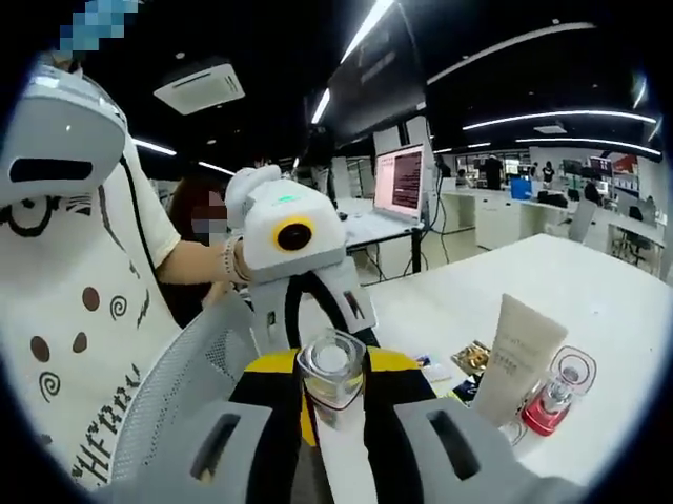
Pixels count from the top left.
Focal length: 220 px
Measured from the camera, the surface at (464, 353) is 11.4 in away.
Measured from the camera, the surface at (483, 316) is 14.2 in away.
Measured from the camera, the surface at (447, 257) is 98.0 in away.
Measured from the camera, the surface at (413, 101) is 15.7 in away.
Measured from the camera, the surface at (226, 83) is 69.9 in away.
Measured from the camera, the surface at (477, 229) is 100.5 in away.
